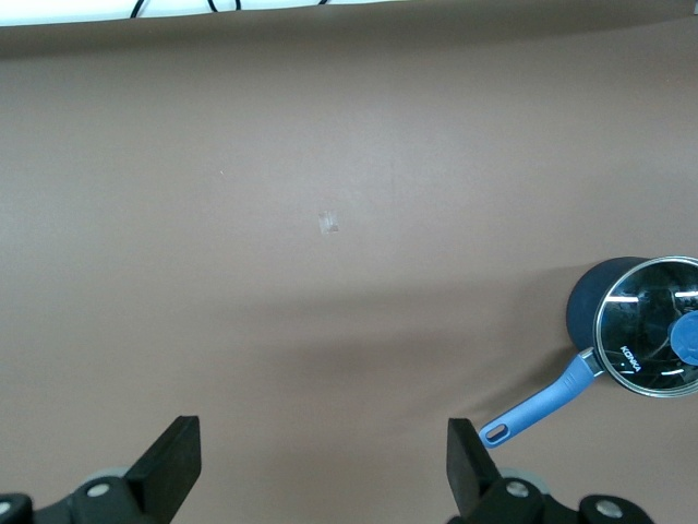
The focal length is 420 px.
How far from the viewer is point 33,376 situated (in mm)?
612

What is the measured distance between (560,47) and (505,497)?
609 mm

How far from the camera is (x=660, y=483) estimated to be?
59.8 centimetres

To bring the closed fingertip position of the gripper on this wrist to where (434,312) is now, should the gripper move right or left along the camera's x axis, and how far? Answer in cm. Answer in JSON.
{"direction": "right", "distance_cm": 12.4}

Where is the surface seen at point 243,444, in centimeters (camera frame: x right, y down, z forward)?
(-15.8, 25.9, 61.2)

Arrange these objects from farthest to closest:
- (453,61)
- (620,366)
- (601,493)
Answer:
(601,493)
(453,61)
(620,366)

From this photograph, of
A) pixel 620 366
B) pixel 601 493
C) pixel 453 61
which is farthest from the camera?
pixel 601 493

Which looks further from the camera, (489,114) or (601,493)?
(601,493)

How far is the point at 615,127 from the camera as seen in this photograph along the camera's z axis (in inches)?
21.85

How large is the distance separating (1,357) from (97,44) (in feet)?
1.53

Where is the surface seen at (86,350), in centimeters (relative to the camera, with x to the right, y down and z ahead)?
(-38.4, 12.2, 60.6)

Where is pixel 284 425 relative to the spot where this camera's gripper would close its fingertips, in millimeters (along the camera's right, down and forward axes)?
(-88, 166, 443)

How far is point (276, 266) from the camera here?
1.923ft

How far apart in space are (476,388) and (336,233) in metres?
0.29

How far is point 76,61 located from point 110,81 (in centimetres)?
5.2

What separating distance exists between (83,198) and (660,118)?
0.79 metres

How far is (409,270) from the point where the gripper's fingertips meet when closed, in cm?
43.0

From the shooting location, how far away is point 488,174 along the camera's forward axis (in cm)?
56.6

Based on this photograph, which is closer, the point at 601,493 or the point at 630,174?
the point at 630,174

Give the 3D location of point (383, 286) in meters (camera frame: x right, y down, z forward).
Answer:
(0.043, 0.027, 0.584)

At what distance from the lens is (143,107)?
57.1 centimetres

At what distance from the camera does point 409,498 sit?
2.009 ft

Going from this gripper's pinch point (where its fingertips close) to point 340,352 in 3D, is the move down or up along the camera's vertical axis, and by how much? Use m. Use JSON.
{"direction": "down", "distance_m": 0.057}

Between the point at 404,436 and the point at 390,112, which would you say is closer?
the point at 390,112

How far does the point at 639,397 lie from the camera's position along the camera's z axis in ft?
1.93

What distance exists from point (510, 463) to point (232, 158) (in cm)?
58.0

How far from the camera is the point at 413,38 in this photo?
0.55 meters
